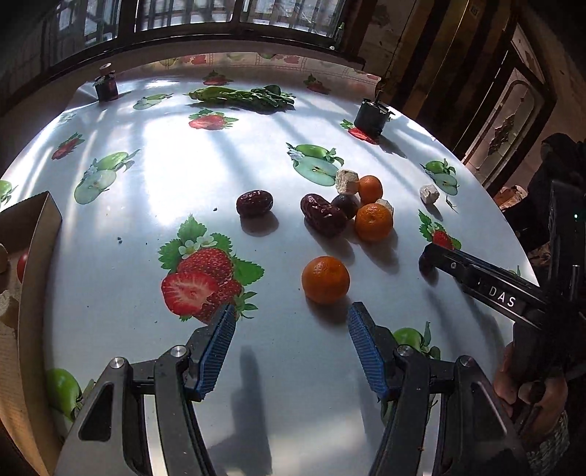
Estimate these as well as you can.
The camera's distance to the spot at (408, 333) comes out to 6in.
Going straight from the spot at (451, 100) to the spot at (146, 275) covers 63in.
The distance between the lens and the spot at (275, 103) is 13in.
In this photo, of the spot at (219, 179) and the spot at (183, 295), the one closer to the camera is the spot at (183, 295).
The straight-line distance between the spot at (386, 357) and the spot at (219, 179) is 8in.
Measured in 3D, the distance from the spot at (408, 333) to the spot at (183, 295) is 7in.
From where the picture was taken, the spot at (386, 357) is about 3in away.
